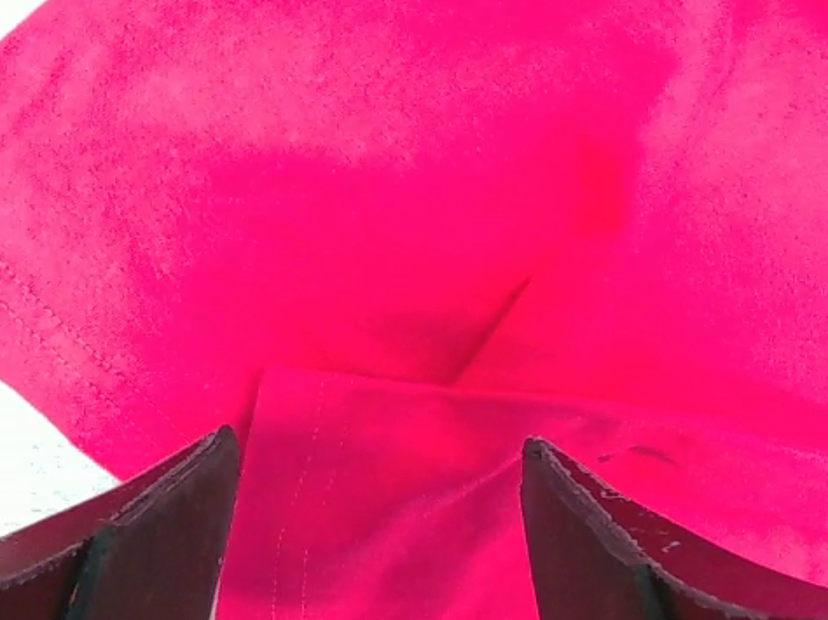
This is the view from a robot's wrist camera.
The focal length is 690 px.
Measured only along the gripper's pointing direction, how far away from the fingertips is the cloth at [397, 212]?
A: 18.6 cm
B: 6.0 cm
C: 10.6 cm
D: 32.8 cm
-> B
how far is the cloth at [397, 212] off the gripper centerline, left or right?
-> 0.3 cm right.
